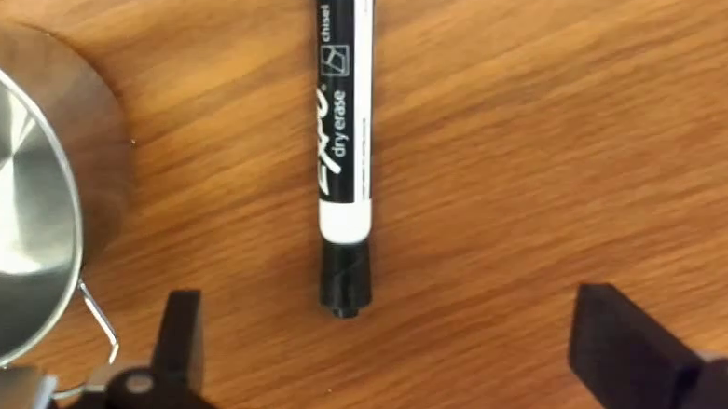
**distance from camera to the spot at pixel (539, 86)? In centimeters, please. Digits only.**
24.0

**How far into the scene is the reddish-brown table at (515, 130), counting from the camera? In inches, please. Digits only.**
9.6

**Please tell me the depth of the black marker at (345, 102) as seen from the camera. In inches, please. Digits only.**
8.8

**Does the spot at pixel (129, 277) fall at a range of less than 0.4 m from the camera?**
yes

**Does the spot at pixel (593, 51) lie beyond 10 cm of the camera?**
yes

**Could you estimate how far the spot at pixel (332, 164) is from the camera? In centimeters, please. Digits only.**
23.1

